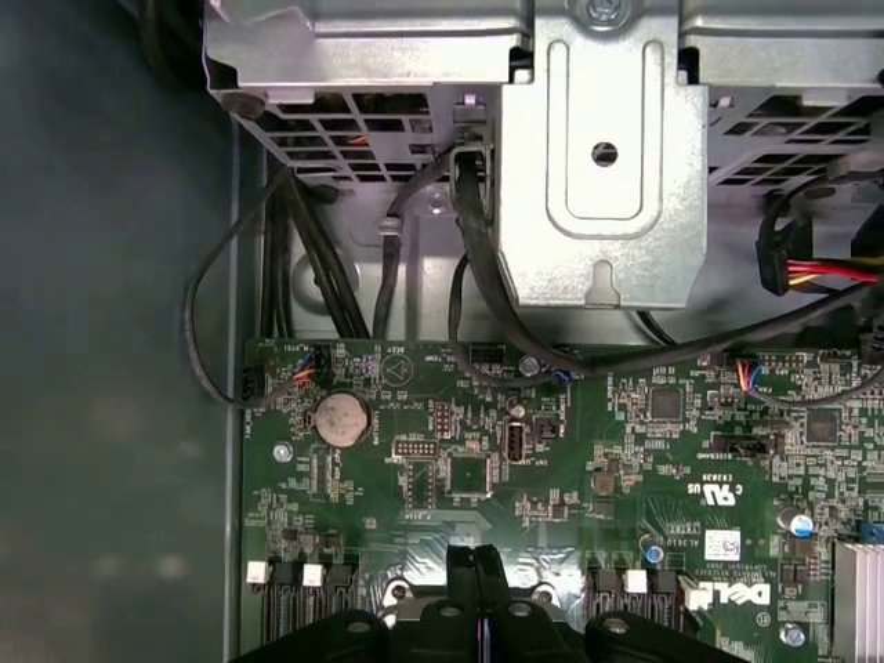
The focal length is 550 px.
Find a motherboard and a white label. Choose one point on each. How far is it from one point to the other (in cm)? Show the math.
Motherboard: pixel (677, 500), depth ≈ 20.6 cm
White label: pixel (723, 542), depth ≈ 20.5 cm
Gap across the image ≈ 2.3 cm
Depth gap = 20.6 − 20.5 = 0.1 cm
Distance = √(gap across the image² + depth gap²) = √(2.3² + 0.1²) = 2.3 cm
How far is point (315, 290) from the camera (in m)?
0.228
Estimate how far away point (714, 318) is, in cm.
21.9
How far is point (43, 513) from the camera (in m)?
0.116
